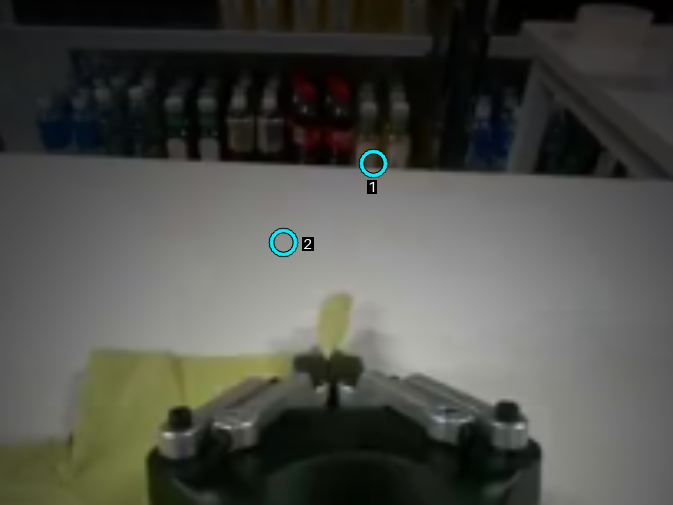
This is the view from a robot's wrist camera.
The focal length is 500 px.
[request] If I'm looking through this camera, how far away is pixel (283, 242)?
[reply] about 0.305 m
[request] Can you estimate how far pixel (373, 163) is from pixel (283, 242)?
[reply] about 0.873 m
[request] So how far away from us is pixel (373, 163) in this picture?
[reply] about 1.146 m
